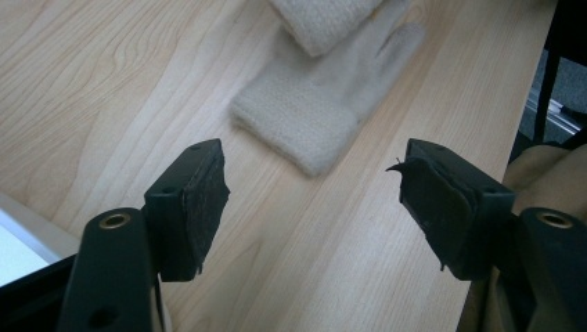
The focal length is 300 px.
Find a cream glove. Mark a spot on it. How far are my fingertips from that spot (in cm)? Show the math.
Where the fingertips would meet: pixel (306, 153), depth: about 10.8 cm
Cream glove: pixel (310, 98), depth: about 19.8 cm
Forward = object depth - fingertip depth = 19.8 - 10.8 = 9.0 cm
Right of the fingertips: about 0.7 cm
Down from the fingertips: about -4.0 cm
Distance = sqrt(forward^2 + right^2 + down^2) = sqrt(9.0^2 + 0.7^2 + (-4.0)^2) = 9.9 cm
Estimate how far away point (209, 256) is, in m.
0.173
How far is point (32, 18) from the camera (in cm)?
21.5
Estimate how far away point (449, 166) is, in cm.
8.5
